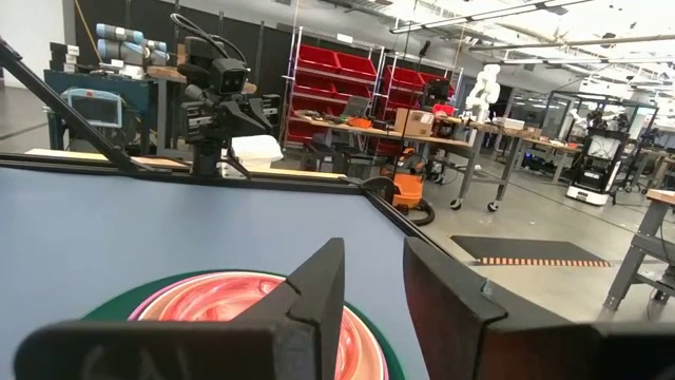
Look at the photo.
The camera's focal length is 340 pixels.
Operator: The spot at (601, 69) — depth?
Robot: 5.203 m
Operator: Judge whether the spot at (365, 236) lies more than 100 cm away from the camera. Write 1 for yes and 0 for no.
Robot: 0
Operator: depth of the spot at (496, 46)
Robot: 5.081 m
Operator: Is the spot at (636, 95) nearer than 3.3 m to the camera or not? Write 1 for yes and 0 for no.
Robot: 0
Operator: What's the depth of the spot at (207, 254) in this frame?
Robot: 0.442 m
